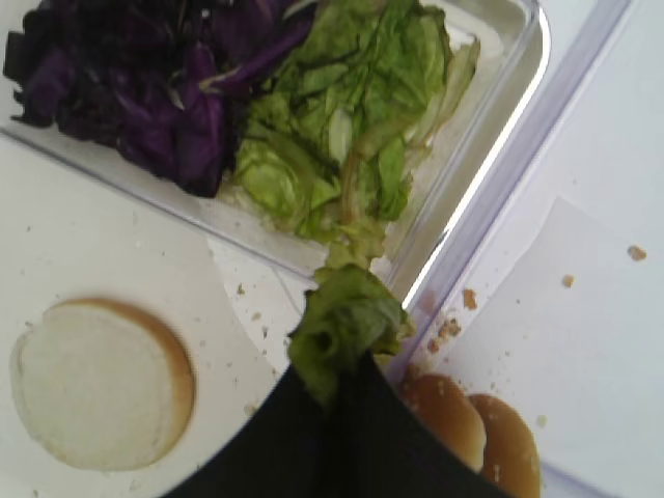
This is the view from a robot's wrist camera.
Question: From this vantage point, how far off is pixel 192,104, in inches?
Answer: The camera is 8.8 in from pixel 192,104.

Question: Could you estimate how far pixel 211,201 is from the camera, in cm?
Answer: Roughly 24.9 cm.

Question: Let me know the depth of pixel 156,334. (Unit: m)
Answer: 0.249 m, roughly.

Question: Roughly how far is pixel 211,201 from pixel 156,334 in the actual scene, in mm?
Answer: It's about 70 mm.

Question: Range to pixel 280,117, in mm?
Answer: Roughly 221 mm.

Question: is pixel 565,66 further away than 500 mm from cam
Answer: No

